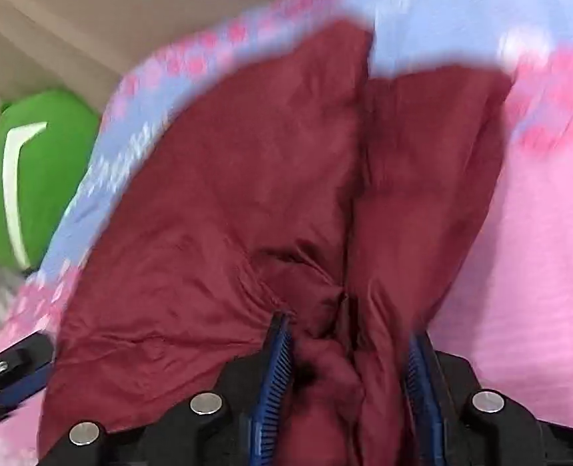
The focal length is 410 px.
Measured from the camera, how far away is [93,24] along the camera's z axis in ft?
1.861

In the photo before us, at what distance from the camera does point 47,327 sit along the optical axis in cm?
49.5

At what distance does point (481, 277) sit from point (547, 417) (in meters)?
0.075

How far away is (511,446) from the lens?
0.057 metres

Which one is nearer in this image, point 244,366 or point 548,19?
point 244,366

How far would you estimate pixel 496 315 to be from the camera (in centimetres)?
16.1

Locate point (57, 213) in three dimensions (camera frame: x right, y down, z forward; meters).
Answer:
(-0.446, -0.033, 0.708)

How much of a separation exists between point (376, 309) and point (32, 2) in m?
0.749

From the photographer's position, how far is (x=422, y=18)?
1.106ft

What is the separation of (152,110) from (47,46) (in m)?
0.278

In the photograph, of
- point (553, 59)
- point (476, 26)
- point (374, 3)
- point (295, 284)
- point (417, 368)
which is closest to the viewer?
point (417, 368)

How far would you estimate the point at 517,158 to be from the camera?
20.9 cm

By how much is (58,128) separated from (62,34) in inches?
7.34

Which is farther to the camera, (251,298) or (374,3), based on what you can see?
(374,3)

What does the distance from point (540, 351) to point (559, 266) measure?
0.041 metres

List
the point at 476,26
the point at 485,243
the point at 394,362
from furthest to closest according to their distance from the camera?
the point at 476,26, the point at 485,243, the point at 394,362

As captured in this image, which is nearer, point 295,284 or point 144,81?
point 295,284

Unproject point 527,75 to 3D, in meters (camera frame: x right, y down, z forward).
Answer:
(0.167, -0.113, 0.241)

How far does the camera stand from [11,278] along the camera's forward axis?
73.1 centimetres

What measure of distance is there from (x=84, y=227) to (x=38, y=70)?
337mm

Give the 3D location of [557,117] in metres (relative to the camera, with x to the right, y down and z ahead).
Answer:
(0.164, -0.071, 0.206)

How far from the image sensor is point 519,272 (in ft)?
0.539

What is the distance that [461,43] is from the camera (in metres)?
0.292
